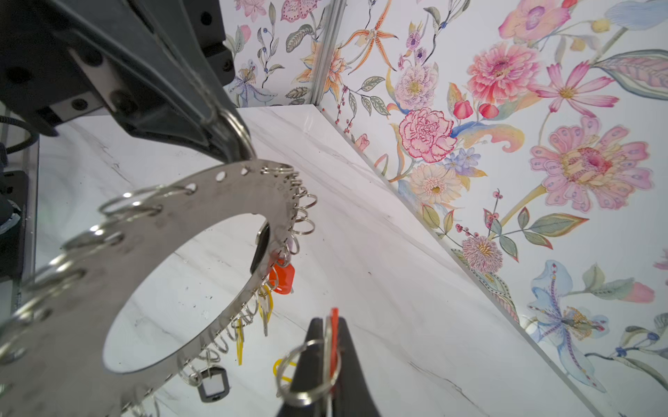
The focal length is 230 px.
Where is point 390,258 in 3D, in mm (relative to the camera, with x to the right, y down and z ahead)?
(146, 128, 523)

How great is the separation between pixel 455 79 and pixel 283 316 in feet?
1.951

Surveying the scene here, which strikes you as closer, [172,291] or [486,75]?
[172,291]

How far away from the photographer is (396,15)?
1.999 feet

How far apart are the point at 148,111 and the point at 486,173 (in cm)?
62.0

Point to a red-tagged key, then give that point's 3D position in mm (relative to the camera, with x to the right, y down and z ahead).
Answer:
(335,313), at (4, 41, 89)

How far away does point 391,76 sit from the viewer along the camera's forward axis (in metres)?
0.662

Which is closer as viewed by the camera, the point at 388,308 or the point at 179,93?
the point at 179,93

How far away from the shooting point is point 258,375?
12.77 inches

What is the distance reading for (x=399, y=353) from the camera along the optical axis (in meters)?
0.398

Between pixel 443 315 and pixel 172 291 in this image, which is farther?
pixel 443 315

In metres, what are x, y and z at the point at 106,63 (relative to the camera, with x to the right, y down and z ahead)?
(-0.088, -0.051, 0.094)

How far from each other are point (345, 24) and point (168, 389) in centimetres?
90.2

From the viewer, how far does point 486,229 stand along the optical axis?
559mm

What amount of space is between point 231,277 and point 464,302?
0.484m

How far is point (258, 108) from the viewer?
0.752 m

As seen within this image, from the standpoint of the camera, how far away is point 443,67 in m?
0.552

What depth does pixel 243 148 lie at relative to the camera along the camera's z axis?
0.088 m
